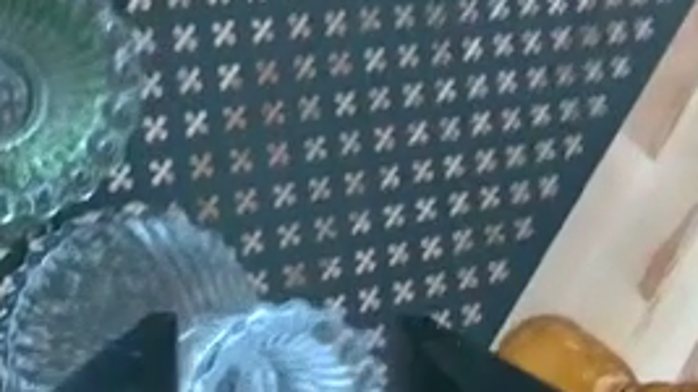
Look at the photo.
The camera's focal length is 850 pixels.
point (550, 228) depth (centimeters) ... 28.3
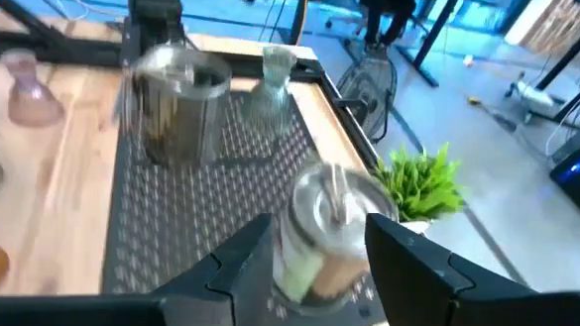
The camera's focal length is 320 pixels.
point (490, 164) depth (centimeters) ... 230.4
